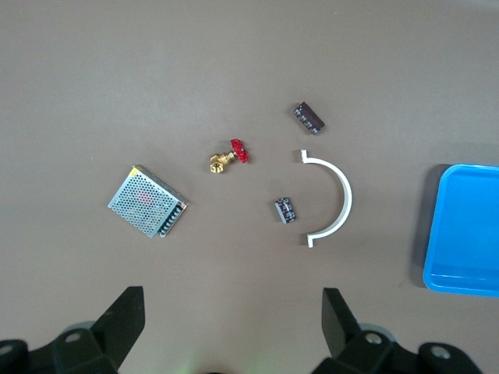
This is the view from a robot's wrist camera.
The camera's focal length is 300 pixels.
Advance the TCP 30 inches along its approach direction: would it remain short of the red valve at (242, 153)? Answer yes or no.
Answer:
no
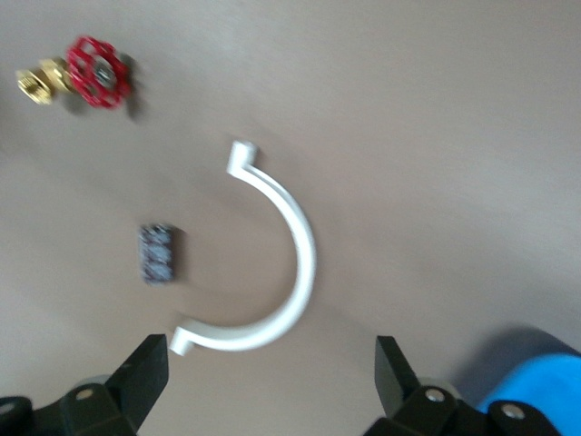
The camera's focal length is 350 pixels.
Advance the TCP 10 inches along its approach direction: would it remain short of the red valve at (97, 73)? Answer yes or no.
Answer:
no
